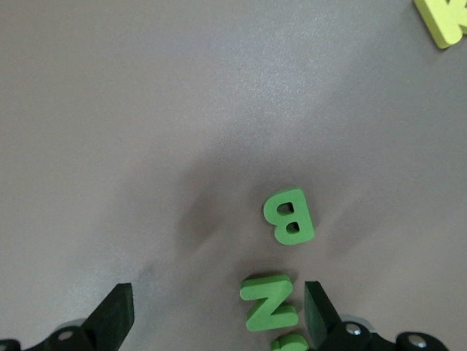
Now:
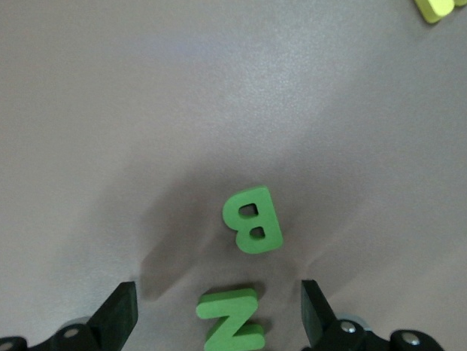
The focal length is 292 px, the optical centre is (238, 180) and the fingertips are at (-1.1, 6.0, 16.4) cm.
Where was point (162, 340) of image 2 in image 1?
[209, 320]
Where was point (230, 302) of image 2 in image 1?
[269, 286]
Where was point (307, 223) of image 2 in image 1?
[334, 219]
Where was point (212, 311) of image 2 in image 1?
[253, 294]
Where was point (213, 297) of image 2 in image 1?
[253, 282]
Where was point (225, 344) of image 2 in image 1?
[264, 322]
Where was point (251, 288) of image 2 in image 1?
[286, 274]
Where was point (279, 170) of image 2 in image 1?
[309, 172]
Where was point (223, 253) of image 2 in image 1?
[263, 243]
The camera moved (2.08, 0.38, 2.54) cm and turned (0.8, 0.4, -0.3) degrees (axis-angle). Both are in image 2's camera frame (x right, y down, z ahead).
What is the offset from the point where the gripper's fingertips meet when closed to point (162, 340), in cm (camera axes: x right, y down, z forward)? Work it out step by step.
Same point in image 1: (209, 320)
Lens distortion: small
Corrected for the turn = (209, 320) rotated by (-0.8, -0.4, 0.3) degrees = (206, 325)
Parallax in x = 206 - 162 = 44 px
Pixels from centre = 206 - 238 = -32 px
Depth = (focal length * move right - pixels from centre * move ahead) / parallax = (292 * 2.08 - (-32) * 2.54) / 44 = (607.36 - (-81.28)) / 44 = 688.64 / 44 = 15.7 cm
Right of the camera = (x - centre x) * depth / focal length = (162 - 238) * 15.7 / 292 = -4.1 cm
Down from the camera = (y - centre y) * depth / focal length = (340 - 180) * 15.7 / 292 = 8.6 cm
Offset = (right, down, depth) - fingertips = (-4.1, 8.6, 15.7) - (-1.1, 6.0, 16.4) = (-3.0, 2.6, -0.7) cm
Would the fingertips close on that exact spot? no
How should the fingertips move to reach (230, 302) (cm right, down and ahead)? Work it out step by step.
Same point in image 1: (269, 286)
Lens distortion: small
Corrected for the turn = (269, 286) rotated by (-0.8, -0.4, 0.3) degrees = (267, 291)
Parallax in x = 267 - 230 = 37 px
Pixels from centre = 267 - 238 = 29 px
Depth = (focal length * move right - pixels from centre * move ahead) / parallax = (292 * 2.08 - 29 * 2.54) / 37 = (607.36 - 73.66) / 37 = 533.7 / 37 = 14.4 cm
Right of the camera = (x - centre x) * depth / focal length = (230 - 238) * 14.4 / 292 = -0.4 cm
Down from the camera = (y - centre y) * depth / focal length = (302 - 180) * 14.4 / 292 = 6.0 cm
Offset = (right, down, depth) - fingertips = (-0.4, 6.0, 14.4) - (-1.1, 6.0, 16.4) = (0.7, 0.0, -2.0) cm
Would the fingertips close on that exact spot? yes
